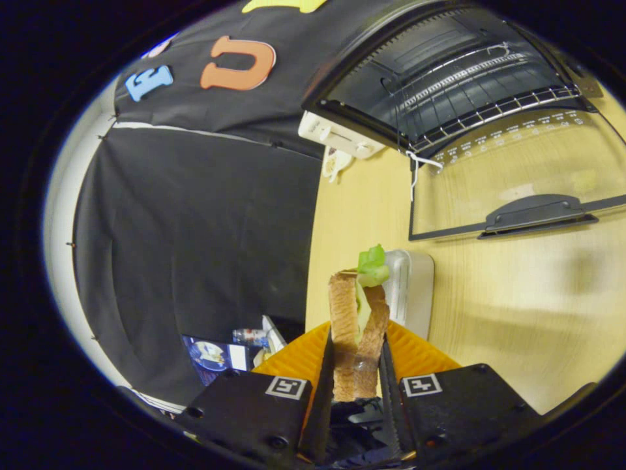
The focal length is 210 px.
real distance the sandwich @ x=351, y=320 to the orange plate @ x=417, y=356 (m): 0.041
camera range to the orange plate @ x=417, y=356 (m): 0.078
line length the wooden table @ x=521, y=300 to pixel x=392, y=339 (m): 0.130
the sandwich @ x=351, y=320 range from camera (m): 0.103
